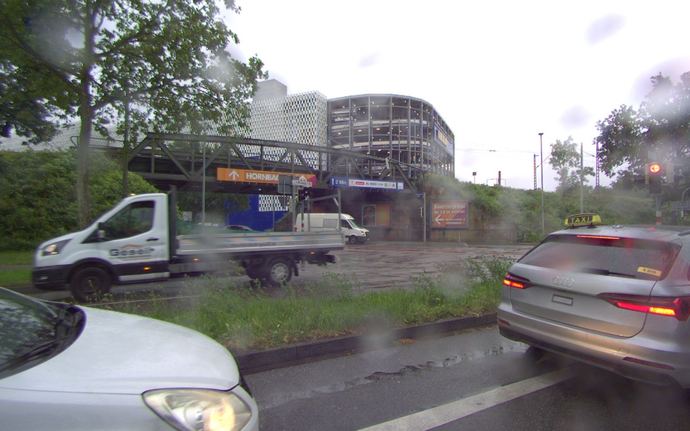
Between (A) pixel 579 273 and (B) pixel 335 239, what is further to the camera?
(B) pixel 335 239

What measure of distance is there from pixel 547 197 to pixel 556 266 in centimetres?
5268

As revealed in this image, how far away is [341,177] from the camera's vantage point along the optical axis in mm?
37559

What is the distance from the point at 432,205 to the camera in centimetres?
4077

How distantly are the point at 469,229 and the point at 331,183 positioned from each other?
589 inches

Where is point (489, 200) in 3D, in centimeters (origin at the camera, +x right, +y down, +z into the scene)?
(1503, -151, 3970)

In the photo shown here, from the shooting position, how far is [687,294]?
3.05m

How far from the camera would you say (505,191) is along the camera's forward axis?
43.0 m

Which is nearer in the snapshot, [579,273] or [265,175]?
[579,273]

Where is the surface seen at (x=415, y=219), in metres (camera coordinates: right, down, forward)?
(7.74, 0.44, 41.81)

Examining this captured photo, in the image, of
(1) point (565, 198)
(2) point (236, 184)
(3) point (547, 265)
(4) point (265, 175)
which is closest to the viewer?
(3) point (547, 265)

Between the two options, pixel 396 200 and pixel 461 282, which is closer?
pixel 461 282

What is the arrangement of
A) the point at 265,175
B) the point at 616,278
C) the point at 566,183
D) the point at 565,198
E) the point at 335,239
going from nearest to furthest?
1. the point at 616,278
2. the point at 335,239
3. the point at 265,175
4. the point at 566,183
5. the point at 565,198

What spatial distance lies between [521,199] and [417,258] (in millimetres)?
33399

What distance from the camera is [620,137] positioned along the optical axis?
178 feet

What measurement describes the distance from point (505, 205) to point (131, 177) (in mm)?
33387

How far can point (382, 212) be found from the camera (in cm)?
4324

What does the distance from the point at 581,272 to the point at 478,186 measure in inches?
1726

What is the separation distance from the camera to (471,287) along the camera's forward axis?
711 centimetres

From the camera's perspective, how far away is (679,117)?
155ft

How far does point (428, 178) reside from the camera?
136 feet

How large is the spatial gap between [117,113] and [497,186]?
140 feet

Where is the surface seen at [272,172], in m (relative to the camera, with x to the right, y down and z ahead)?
(-6.46, -3.63, 34.09)
